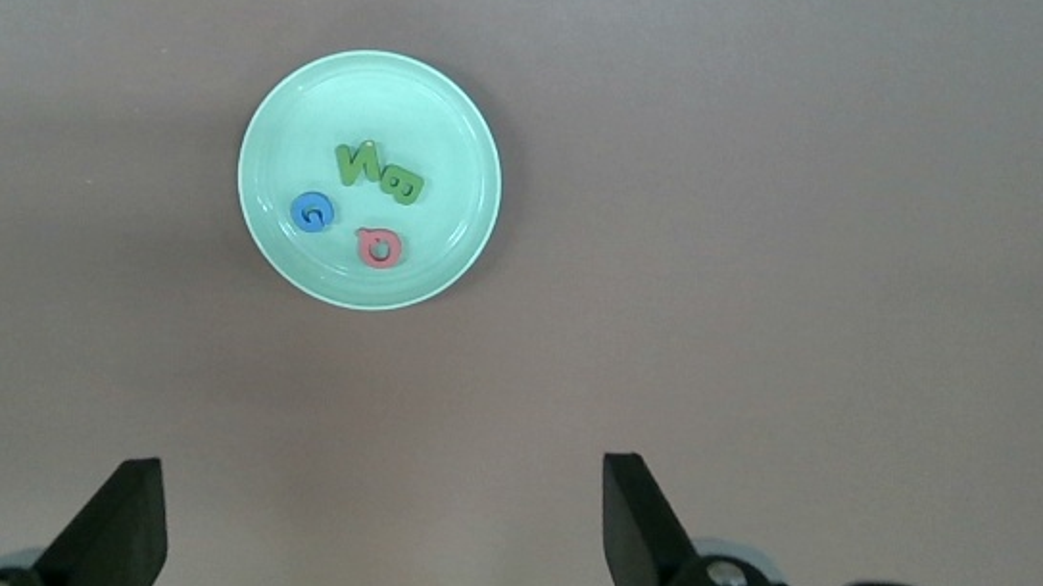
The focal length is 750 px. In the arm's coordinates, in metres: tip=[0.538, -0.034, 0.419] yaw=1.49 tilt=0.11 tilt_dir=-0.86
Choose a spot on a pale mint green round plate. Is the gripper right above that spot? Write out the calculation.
Pale mint green round plate: pixel (425, 175)
Spot straight below the gripper: (455, 169)
Error right in the image ≈ -0.024 m
Error up in the image ≈ -0.006 m
Image right, in the arm's axes = (cos(yaw), sin(yaw)) = (cos(1.49), sin(1.49)) = (0.081, 0.997)
Image up, in the arm's axes = (-sin(yaw), cos(yaw)) = (-0.997, 0.081)
Move = error right * image right + error up * image up = -0.024 * (0.081, 0.997) + (-0.006) * (-0.997, 0.081) = (0.004, -0.024) m
New position = tip + move = (0.538, -0.034) + (0.004, -0.024) = (0.542, -0.058) m
Length of the move = sqrt(0.004^2 + (-0.024)^2) = 0.024 m
Lined up (within 0.02 m)? 0.024 >= 0.02, so no
